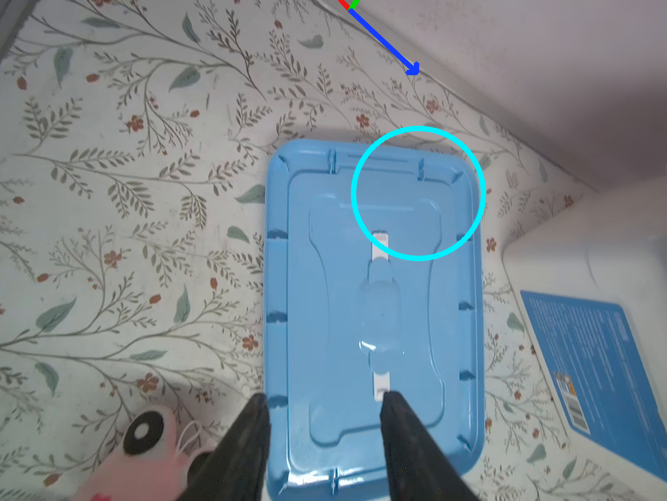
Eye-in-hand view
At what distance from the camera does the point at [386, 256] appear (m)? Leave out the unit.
0.304
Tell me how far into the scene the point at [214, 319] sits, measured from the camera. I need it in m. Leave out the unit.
0.261
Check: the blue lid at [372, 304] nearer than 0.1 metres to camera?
Nope
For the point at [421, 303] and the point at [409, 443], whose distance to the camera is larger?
point at [421, 303]
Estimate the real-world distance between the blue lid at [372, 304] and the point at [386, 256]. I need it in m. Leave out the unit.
0.050
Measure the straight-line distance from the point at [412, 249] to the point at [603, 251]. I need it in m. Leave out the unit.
0.158
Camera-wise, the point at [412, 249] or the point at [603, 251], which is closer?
point at [603, 251]
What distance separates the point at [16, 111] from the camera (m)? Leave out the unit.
0.223
